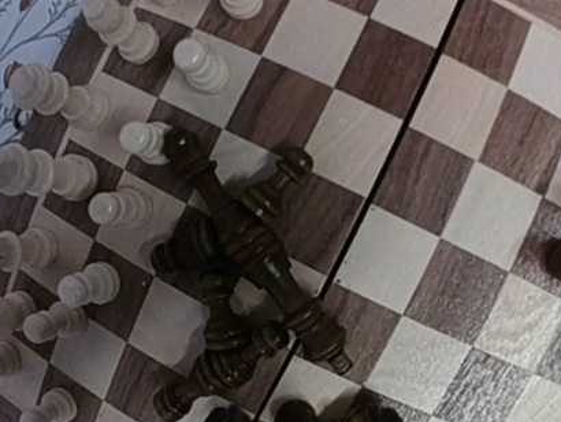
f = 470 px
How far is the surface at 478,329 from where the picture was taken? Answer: Maybe 15.7 cm.
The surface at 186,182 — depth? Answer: The camera is 15.7 cm from the surface at 186,182.
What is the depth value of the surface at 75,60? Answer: It's about 17.8 cm away.
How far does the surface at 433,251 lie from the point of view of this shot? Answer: It's roughly 15.9 cm from the lens.
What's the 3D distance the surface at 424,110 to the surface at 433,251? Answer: Somewhere around 5.0 cm.
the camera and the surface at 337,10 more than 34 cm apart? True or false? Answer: False
